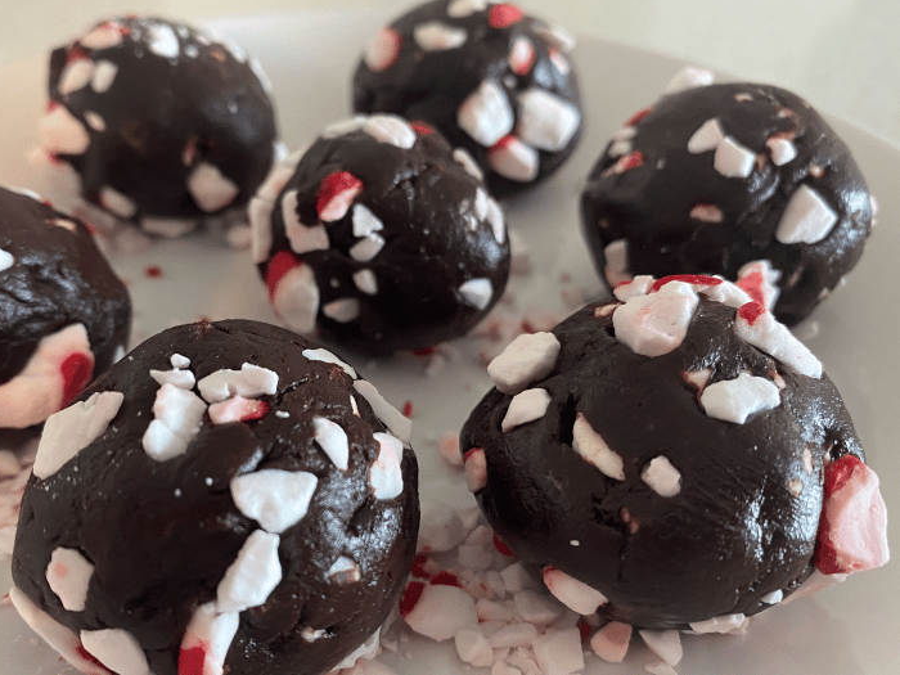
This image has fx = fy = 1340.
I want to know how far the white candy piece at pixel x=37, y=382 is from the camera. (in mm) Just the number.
130

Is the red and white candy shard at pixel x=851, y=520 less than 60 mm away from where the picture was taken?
no

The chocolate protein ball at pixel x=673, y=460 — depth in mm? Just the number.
111

